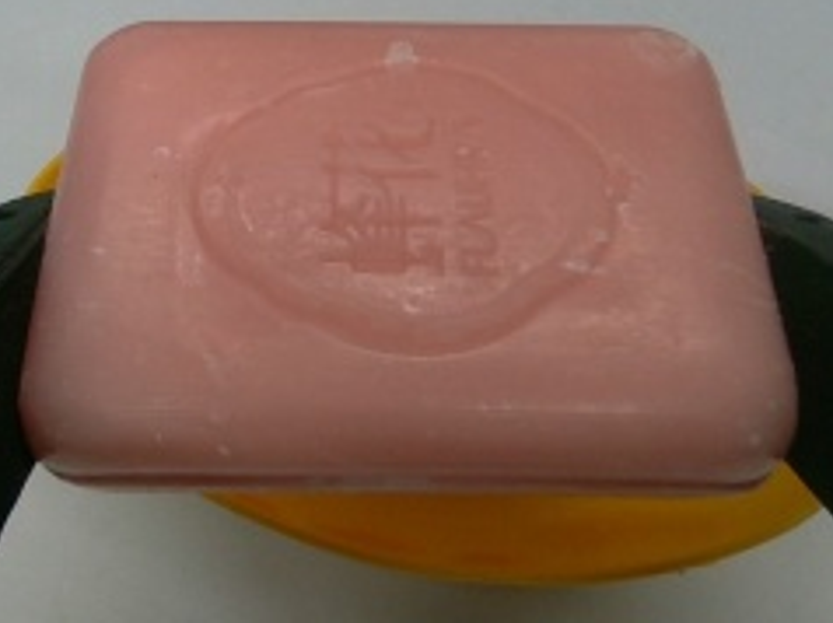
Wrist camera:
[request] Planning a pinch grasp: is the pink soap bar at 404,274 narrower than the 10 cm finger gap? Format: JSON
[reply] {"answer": true}
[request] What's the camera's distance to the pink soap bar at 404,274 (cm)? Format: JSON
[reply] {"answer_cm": 7.5}
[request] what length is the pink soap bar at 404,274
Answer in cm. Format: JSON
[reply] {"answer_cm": 7.4}
